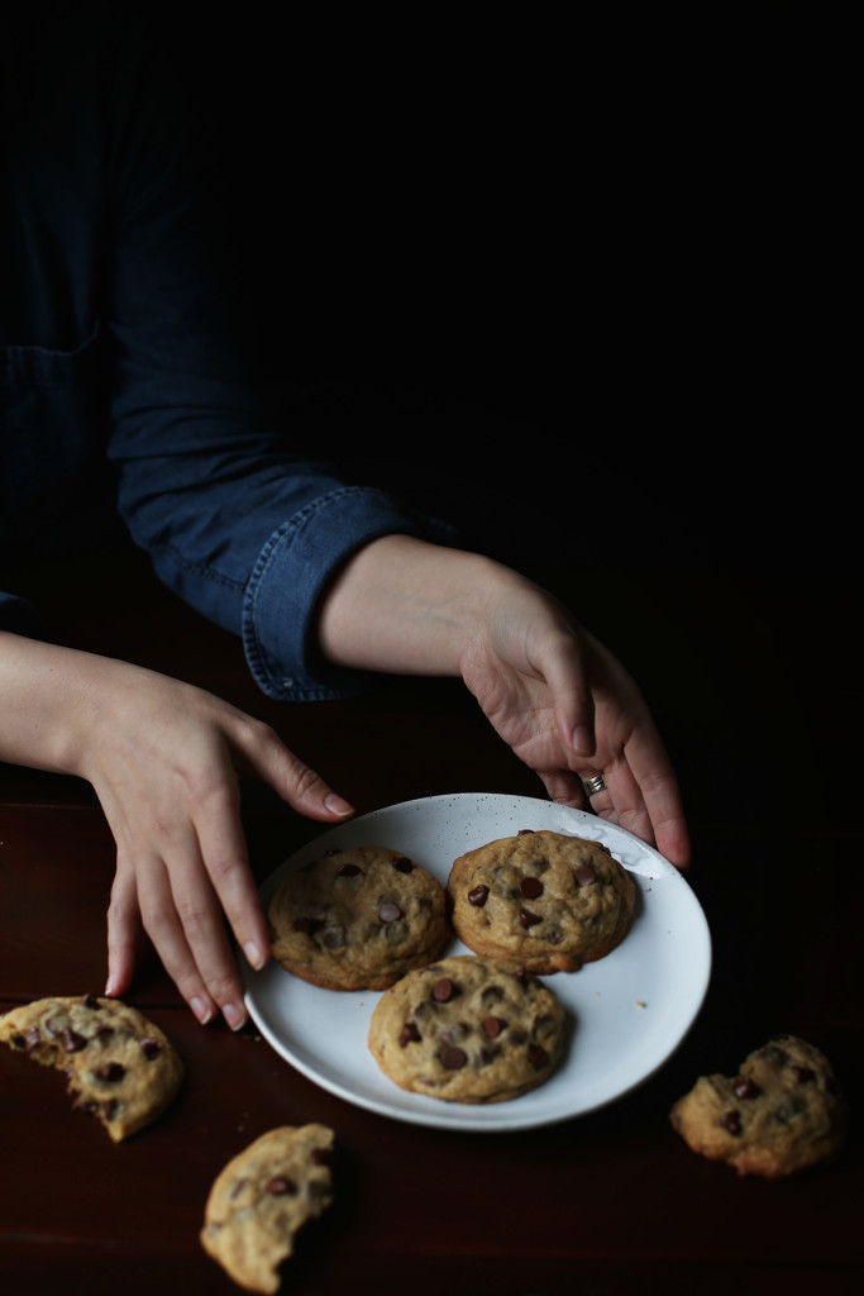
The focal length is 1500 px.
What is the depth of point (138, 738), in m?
0.659
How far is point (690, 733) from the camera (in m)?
0.800
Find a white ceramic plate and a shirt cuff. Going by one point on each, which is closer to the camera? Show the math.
White ceramic plate: pixel (593, 997), depth ≈ 62.2 cm
Shirt cuff: pixel (308, 582), depth ≈ 78.9 cm
Depths: 62.2 < 78.9
Closer to the camera: white ceramic plate
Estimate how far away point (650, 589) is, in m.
0.970
